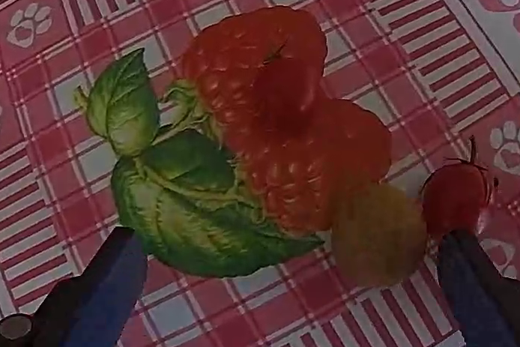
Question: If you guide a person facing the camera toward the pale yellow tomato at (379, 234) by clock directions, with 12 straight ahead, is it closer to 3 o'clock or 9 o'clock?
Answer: 9 o'clock

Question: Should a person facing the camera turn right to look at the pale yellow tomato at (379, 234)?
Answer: no

